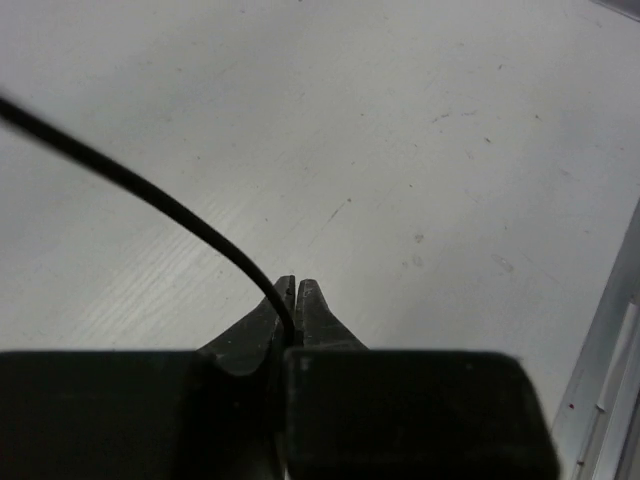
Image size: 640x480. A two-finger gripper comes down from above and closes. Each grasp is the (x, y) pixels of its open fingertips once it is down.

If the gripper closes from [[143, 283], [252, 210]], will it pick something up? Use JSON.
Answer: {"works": true}

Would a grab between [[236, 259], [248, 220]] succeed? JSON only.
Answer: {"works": false, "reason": "misses"}

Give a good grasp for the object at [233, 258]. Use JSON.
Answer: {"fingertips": [[200, 260], [214, 220]]}

